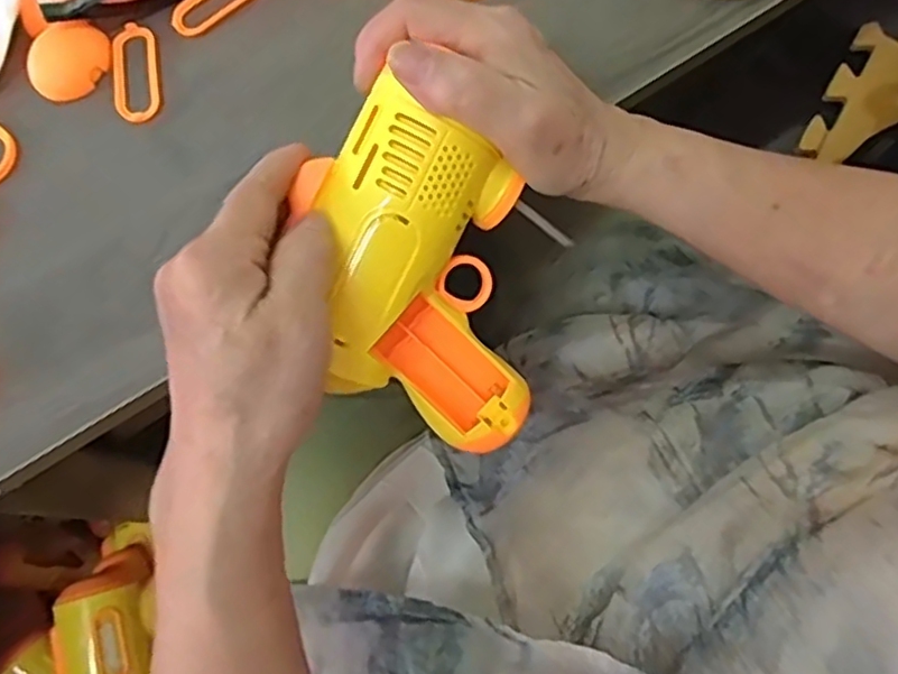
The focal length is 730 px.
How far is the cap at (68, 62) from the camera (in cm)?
36.0
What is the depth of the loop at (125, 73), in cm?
36.2
